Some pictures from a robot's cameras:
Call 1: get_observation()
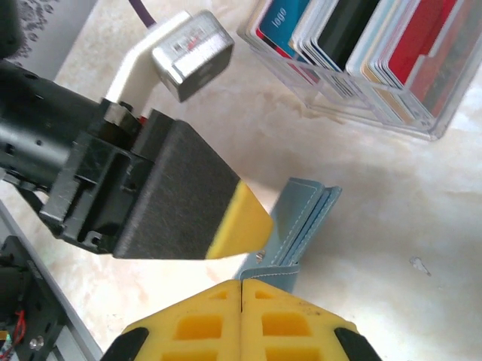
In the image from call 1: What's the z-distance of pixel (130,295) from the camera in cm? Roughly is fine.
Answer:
27 cm
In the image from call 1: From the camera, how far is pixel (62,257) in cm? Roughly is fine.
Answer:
35 cm
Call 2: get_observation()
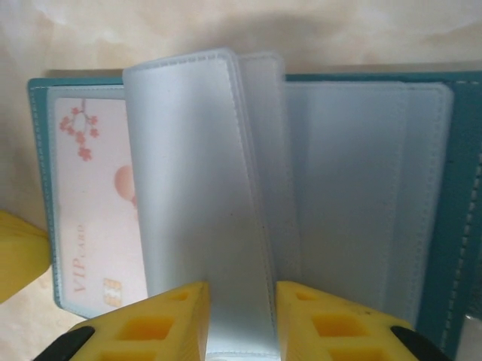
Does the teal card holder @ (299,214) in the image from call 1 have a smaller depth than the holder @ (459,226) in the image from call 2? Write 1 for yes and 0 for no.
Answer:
0
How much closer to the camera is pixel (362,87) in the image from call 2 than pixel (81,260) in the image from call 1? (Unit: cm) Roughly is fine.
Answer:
25 cm
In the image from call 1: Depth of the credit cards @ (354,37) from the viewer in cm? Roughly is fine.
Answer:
17 cm
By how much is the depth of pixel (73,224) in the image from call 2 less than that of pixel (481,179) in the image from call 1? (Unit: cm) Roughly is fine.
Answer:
4 cm
